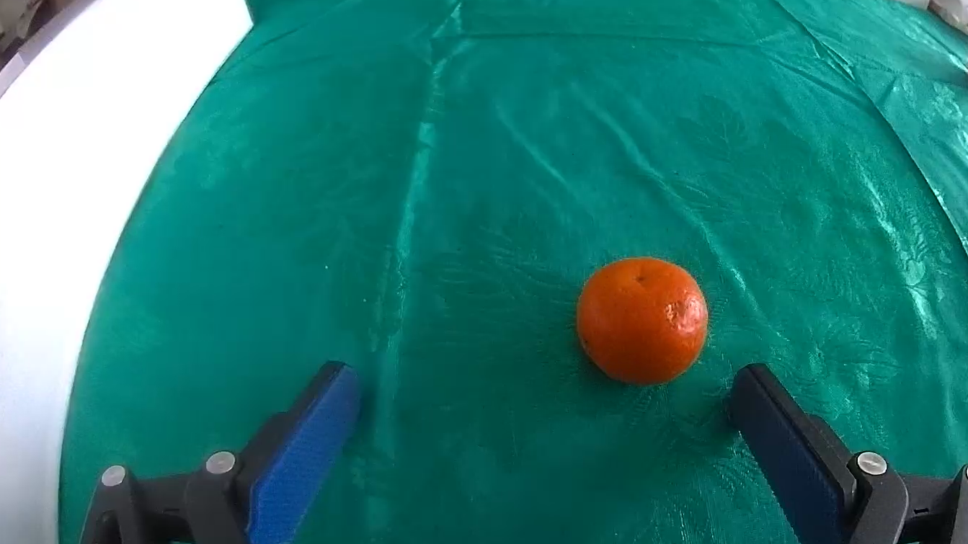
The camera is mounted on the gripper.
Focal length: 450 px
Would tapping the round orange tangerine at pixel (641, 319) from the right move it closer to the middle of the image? yes
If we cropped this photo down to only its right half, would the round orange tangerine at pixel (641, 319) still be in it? yes
